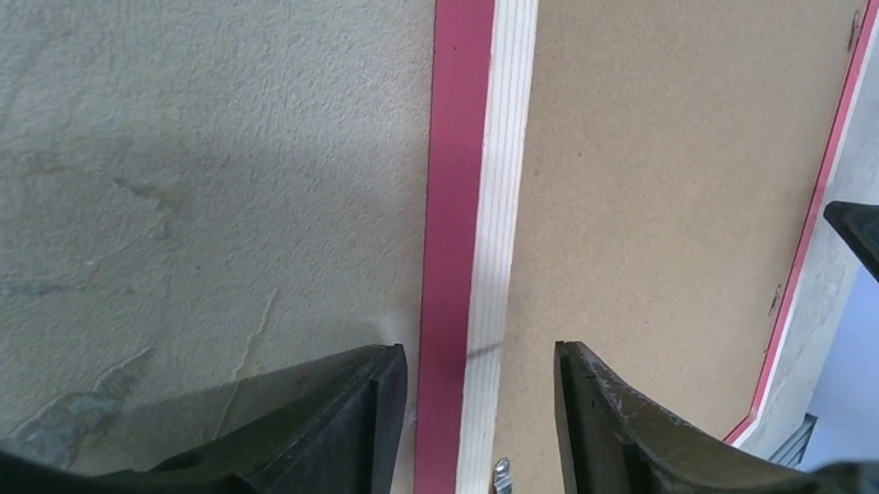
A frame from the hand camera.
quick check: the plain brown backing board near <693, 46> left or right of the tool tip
Right.
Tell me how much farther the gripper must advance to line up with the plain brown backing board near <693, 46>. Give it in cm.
10.9 cm.
